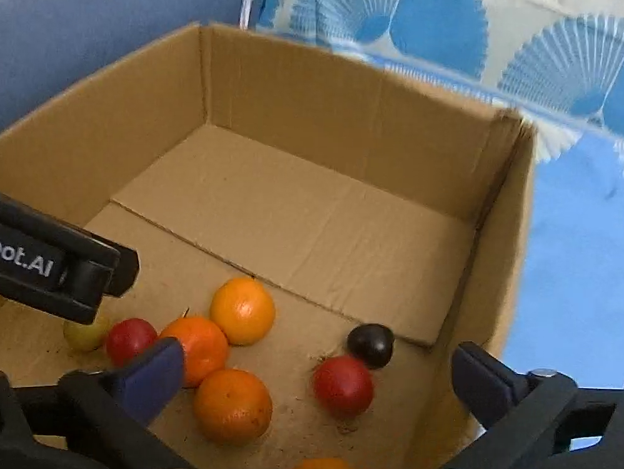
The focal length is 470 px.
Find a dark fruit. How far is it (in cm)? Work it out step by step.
Pixel: (370, 341)
Edges: (346, 346), (392, 346)
Size in pixels = 392 - 346 = 46 px
Real size ≈ 2.7 cm
Depth = focal length * real size / size in pixels = 470 * 2.7 / 46 = 27.6 cm
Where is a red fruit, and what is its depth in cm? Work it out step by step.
Pixel: (342, 381)
Edges: (314, 393), (372, 381)
Size in pixels = sqrt((372 - 314)^2 + (393 - 381)^2) = 59 px
Real size ≈ 3.2 cm
Depth = focal length * real size / size in pixels = 470 * 3.2 / 59 = 25.5 cm
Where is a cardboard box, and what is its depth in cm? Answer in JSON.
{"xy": [370, 194], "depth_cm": 38.0}
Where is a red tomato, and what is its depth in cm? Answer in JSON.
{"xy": [134, 335], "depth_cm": 23.7}
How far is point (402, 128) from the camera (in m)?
0.342
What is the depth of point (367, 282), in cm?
31.6
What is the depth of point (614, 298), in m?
0.355
